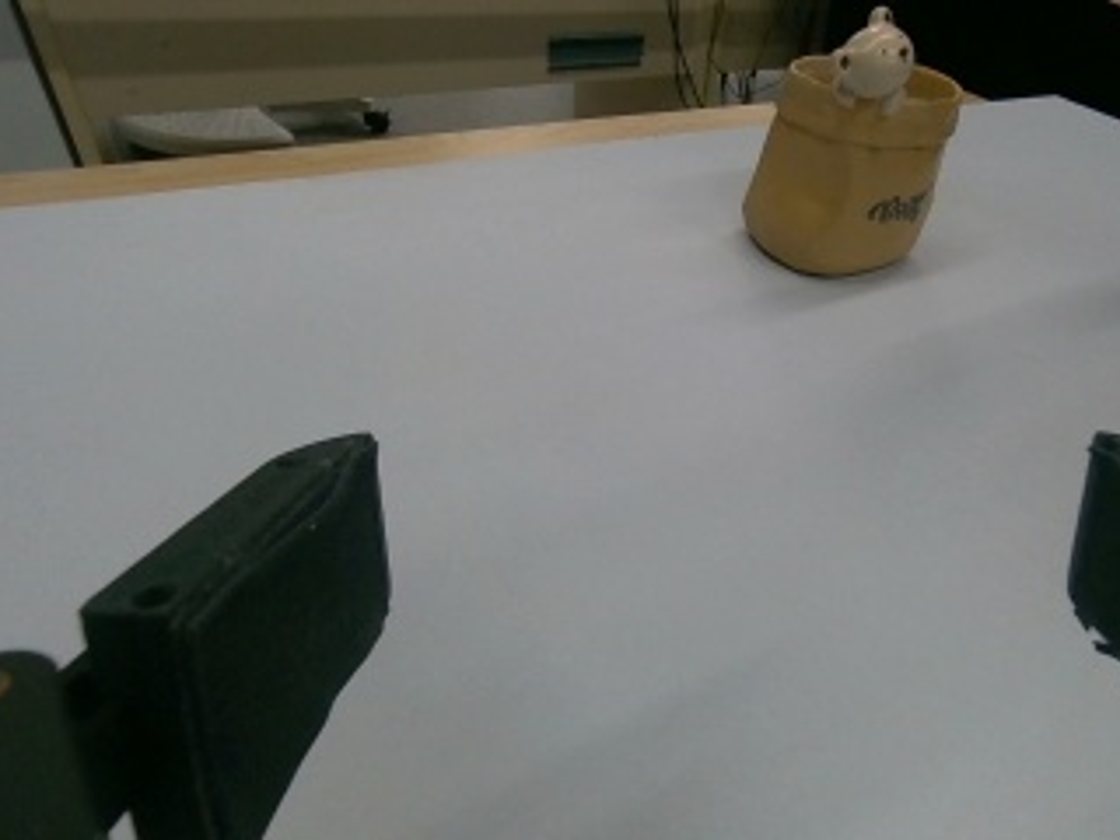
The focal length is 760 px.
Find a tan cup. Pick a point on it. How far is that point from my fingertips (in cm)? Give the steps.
Where the fingertips would meet: at (713, 463), depth: about 11.2 cm
Tan cup: at (848, 166), depth: about 30.7 cm
Ahead = object depth - fingertip depth = 30.7 - 11.2 = 19.5 cm
Right of the fingertips: about 7.4 cm
Down from the fingertips: about -10.9 cm
Distance = sqrt(ahead^2 + right^2 + down^2) = sqrt(19.5^2 + 7.4^2 + (-10.9)^2) = 23.5 cm
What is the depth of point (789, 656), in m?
0.18
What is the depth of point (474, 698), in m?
0.17
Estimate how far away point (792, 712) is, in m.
0.17
